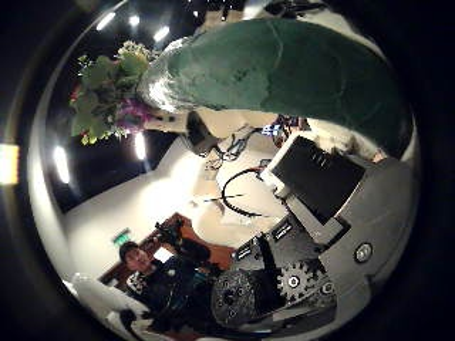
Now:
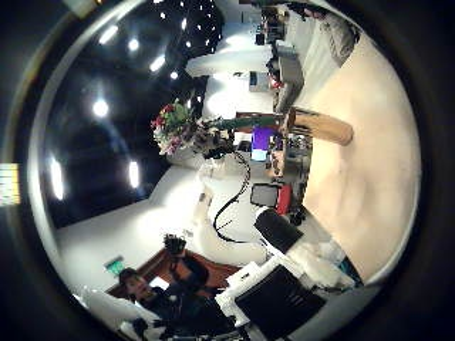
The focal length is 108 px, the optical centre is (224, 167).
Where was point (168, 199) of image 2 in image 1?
[175, 170]
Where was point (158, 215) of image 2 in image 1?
[165, 186]
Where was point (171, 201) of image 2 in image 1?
[178, 171]
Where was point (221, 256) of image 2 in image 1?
[221, 240]
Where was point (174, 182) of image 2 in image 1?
[180, 153]
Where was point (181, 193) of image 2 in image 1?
[187, 164]
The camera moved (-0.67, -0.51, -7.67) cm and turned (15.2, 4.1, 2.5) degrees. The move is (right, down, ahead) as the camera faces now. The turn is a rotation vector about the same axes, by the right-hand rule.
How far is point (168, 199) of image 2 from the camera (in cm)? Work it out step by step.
Same point in image 1: (175, 170)
Lens distortion: too large to triangulate
Estimated depth ≈ 220.1 cm
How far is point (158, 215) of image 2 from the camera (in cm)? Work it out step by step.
Same point in image 1: (165, 186)
Lens distortion: too large to triangulate
Estimated depth ≈ 181.3 cm
